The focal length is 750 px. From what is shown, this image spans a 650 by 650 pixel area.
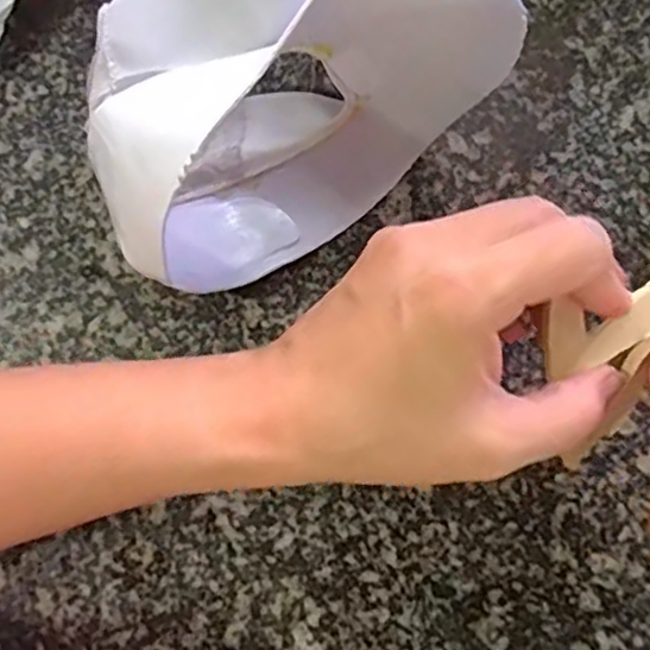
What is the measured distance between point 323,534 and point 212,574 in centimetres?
4.4

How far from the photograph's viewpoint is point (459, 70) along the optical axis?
0.848 feet

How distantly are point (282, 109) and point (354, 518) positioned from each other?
164 millimetres

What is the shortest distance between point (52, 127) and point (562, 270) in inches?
8.61

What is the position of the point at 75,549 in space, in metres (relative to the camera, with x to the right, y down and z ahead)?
(-0.093, 0.083, 0.283)

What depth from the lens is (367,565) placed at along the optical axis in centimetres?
28.3

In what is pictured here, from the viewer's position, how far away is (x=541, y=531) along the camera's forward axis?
0.934 ft

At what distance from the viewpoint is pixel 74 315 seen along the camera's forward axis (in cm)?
29.6

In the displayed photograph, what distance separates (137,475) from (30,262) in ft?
0.42

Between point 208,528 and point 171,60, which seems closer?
point 171,60

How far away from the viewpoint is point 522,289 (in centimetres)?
19.3

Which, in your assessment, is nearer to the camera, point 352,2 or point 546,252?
point 546,252

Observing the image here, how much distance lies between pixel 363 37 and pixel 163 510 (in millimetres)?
184

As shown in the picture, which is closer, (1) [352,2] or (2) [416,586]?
(1) [352,2]

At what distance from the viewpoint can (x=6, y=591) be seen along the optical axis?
0.28m

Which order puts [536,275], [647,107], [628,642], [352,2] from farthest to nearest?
1. [647,107]
2. [628,642]
3. [352,2]
4. [536,275]

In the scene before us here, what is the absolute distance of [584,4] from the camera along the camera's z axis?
1.034 feet

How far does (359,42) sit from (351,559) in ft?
0.60

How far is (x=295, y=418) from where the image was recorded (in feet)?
0.69

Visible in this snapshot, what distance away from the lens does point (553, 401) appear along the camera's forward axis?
21.3cm

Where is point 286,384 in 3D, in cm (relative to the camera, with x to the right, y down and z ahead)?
(-1.1, 1.7, 21.5)

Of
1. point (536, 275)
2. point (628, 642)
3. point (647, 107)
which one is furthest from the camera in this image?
point (647, 107)

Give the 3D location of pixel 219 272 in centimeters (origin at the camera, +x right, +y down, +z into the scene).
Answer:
(-4.0, -2.0, 28.2)
